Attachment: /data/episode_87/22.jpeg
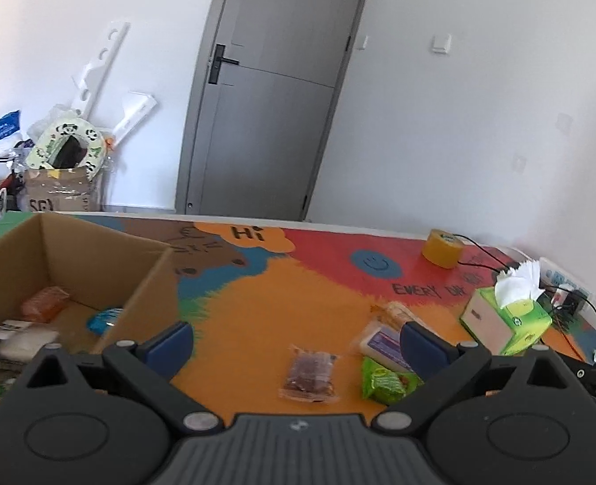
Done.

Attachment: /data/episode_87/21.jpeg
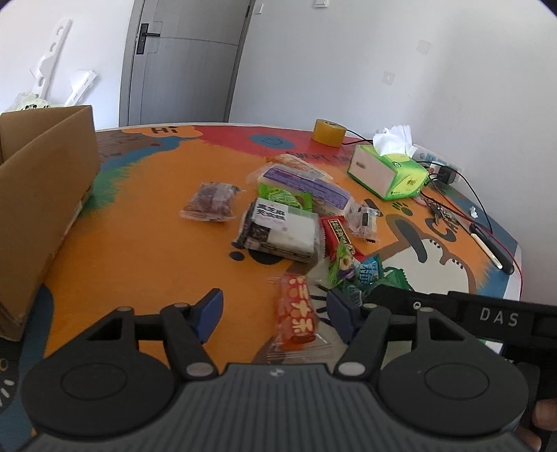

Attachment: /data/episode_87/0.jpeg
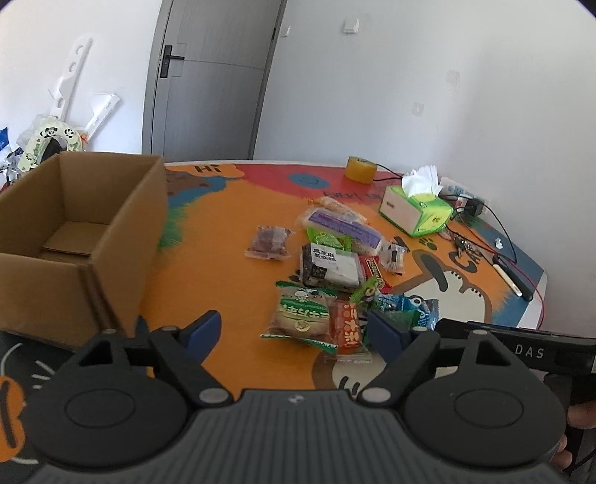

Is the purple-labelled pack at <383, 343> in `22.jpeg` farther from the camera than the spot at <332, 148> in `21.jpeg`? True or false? False.
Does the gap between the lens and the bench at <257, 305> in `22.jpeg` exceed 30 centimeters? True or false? True.
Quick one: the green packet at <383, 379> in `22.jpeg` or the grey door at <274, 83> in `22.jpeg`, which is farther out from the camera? The grey door.
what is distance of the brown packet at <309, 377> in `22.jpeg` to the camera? ~27.3 centimeters.
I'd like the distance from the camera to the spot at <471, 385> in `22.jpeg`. ~7.5 centimeters.
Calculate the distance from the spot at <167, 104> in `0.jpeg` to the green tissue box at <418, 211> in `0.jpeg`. ~176.2 centimeters.
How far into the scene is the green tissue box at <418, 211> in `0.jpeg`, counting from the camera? ~44.9 centimeters.
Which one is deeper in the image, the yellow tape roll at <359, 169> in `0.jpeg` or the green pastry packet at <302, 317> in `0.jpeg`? The yellow tape roll.
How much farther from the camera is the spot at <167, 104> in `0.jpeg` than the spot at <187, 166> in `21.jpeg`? 119.3 centimeters.
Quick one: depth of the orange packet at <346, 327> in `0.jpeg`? ~23.3 centimeters.
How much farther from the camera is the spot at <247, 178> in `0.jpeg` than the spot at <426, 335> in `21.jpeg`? 47.0 centimeters.
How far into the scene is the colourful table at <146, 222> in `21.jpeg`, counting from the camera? ~22.4 centimeters.
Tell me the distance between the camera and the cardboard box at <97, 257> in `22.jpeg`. ~25.8 centimeters.
